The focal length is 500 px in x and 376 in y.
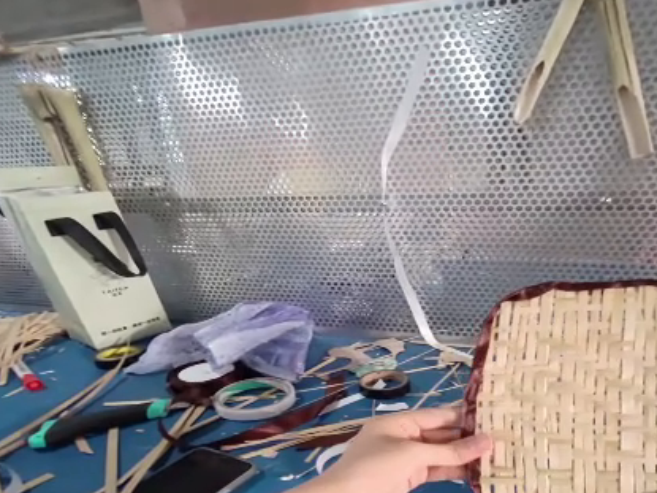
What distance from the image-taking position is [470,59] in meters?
0.61

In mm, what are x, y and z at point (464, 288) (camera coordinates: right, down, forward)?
(184, 72, 667)

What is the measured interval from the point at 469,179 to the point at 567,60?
17.2 centimetres

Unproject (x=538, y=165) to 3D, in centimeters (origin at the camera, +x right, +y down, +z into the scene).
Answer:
(24.4, -12.2, 60.5)

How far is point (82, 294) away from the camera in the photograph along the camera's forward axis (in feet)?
2.56

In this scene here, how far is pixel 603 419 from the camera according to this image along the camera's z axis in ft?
0.84

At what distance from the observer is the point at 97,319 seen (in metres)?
0.80

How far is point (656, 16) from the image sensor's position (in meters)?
0.52

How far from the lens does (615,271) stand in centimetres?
57.5

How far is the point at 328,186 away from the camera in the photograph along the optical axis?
71.8cm

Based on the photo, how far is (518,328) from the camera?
0.989ft

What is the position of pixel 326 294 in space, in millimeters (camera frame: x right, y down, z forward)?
(-2, 103, 829)

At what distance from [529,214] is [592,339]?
363 mm

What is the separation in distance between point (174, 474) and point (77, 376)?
0.36 m

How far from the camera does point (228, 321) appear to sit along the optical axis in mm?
666

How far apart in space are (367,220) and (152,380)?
405mm
